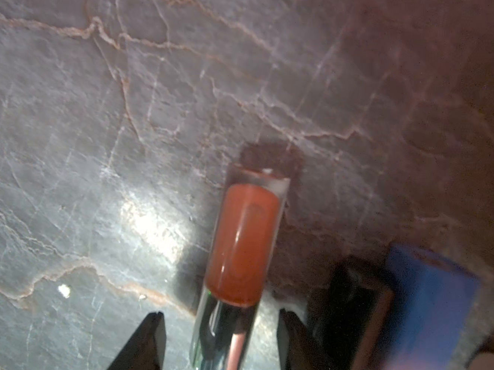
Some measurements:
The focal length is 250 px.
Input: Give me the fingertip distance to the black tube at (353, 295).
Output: around 4.9 centimeters
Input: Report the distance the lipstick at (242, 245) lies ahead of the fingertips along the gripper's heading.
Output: around 0.5 centimeters
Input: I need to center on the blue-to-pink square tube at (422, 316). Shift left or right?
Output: right
